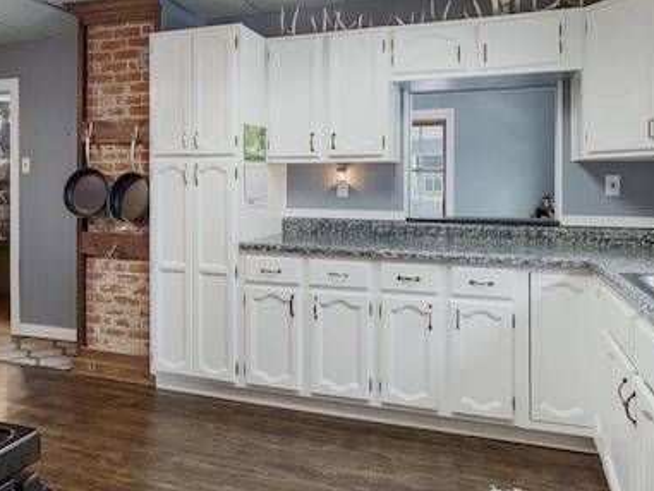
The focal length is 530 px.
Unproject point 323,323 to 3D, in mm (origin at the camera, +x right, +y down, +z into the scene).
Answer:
(-20, 416, 2923)

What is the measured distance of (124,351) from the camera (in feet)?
11.8

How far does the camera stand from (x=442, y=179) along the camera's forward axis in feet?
10.5

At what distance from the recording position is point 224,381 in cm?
317

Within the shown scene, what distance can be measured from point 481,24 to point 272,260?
1722mm

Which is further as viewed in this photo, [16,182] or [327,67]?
[16,182]

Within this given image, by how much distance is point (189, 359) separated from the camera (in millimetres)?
3213

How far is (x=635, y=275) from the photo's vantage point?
6.75 feet

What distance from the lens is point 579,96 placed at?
277 cm

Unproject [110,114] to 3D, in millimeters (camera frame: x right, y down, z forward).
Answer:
(-1463, -893, 3491)

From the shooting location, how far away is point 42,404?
3115 mm

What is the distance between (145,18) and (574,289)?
2.99 m

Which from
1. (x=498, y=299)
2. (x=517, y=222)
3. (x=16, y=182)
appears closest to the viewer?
(x=498, y=299)

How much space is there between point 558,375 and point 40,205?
13.2 feet

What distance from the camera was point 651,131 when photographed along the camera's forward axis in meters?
2.41

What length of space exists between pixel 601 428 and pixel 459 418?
2.20ft

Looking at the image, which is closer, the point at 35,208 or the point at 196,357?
the point at 196,357

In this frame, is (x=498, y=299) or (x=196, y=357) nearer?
(x=498, y=299)

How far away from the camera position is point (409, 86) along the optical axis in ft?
10.1

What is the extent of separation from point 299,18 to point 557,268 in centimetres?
229

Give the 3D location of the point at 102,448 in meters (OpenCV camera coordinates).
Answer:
(-1.08, 0.96, 2.61)

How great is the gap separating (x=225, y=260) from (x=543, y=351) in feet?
5.72

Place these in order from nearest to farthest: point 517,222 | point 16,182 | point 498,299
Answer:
1. point 498,299
2. point 517,222
3. point 16,182
